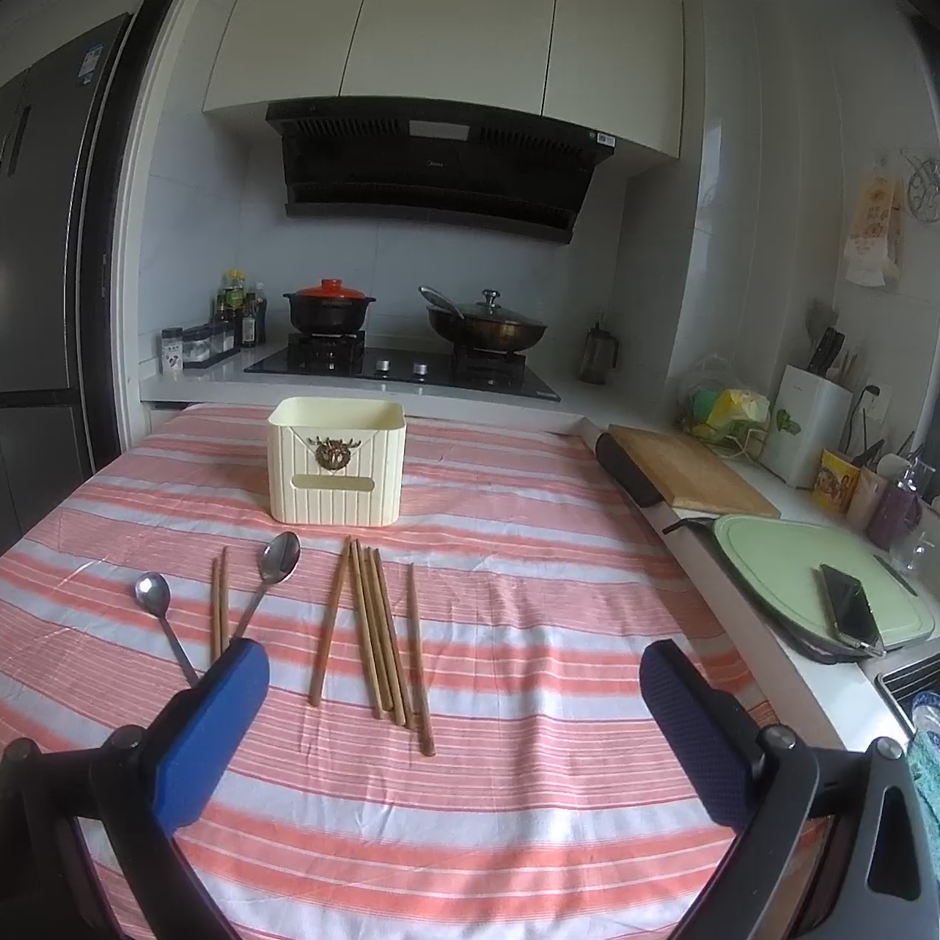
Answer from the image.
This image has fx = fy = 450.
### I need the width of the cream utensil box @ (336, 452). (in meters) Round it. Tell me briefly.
Around 0.15 m, I'd say.

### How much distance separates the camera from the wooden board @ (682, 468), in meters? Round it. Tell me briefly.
0.66 m or so.

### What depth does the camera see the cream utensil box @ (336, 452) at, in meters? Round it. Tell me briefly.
I'd say 0.48 m.

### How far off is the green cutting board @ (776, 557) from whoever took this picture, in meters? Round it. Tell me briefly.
Its depth is about 0.44 m.

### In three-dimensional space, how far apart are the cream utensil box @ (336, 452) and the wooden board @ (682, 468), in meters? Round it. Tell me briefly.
roughly 0.53 m

